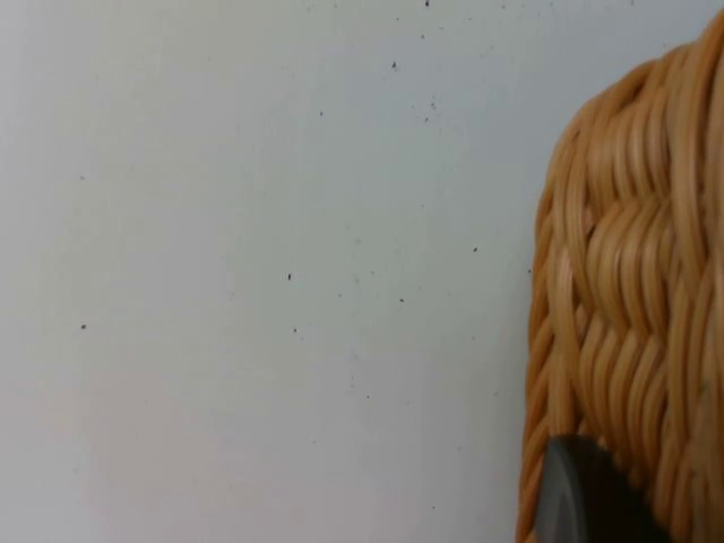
**What's the depth of point x=293, y=388 in this frame in m?**
Point x=293, y=388 sits about 0.198 m away.

**Say the depth of point x=285, y=55. In m, please.**
The depth is 0.198 m.

**How far does the camera sit from point x=123, y=396 in m?**
Roughly 0.178 m.

**dist point x=226, y=76 to point x=139, y=189 in m?**
Approximately 0.039 m.

**I want to know how far point x=136, y=144 is from point x=293, y=388. In m, please.**
Around 0.078 m, point to point.

**How much distance separates the camera from point x=139, y=189 in m?**
It's roughly 0.179 m from the lens.

**Tell me the distance from the camera to point x=32, y=433. In m, please.**
0.168 m, roughly.

**How far is point x=136, y=144 from where the picture was taken in m?**
0.178 m, roughly.

